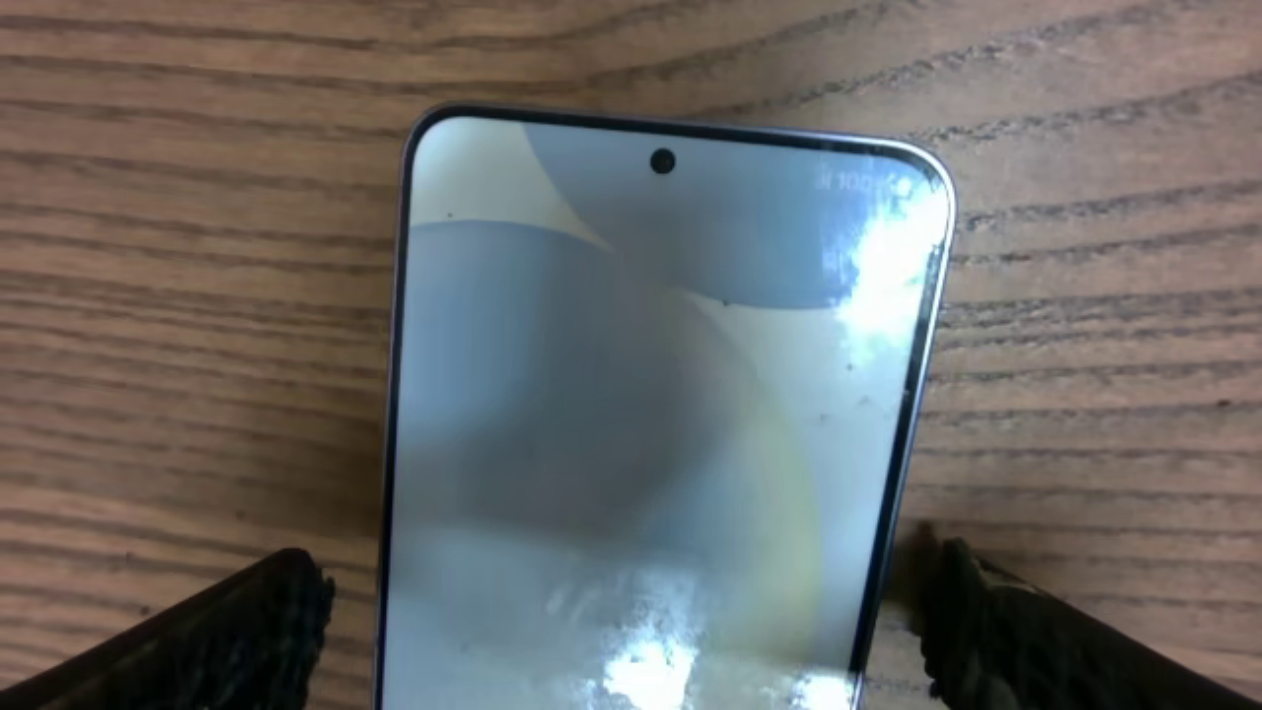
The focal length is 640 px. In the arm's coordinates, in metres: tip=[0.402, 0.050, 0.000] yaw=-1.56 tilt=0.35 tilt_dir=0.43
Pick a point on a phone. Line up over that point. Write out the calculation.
Phone: at (653, 395)
Going straight down, the gripper lands at: (627, 579)
Offset right in the image ≈ 0.003 m
Offset up in the image ≈ 0.028 m
Image right, in the arm's axes = (cos(yaw), sin(yaw)) = (cos(-1.56), sin(-1.56)) = (0.011, -1.000)
Image up, in the arm's axes = (-sin(yaw), cos(yaw)) = (1.000, 0.011)
Move = offset right * image right + offset up * image up = 0.003 * (0.011, -1.000) + 0.028 * (1.000, 0.011) = (0.028, -0.003) m
Goal = tip + move = (0.402, 0.050) + (0.028, -0.003) = (0.430, 0.047) m
Distance to move = sqrt(0.028^2 + (-0.003)^2) = 0.028 m
Lined up already (within 0.02 m)? 0.028 >= 0.02, so no
